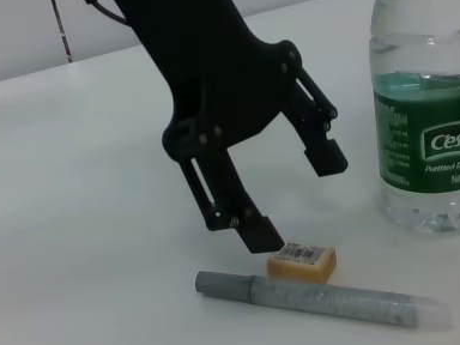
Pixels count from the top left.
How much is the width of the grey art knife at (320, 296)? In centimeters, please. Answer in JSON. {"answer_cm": 1.6}
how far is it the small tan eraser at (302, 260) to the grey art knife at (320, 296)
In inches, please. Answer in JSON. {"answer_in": 1.1}
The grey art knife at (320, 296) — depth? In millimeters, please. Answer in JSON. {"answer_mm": 365}
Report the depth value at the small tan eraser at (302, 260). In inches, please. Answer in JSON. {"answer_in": 15.3}
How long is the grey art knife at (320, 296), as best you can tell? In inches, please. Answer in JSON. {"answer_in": 5.2}
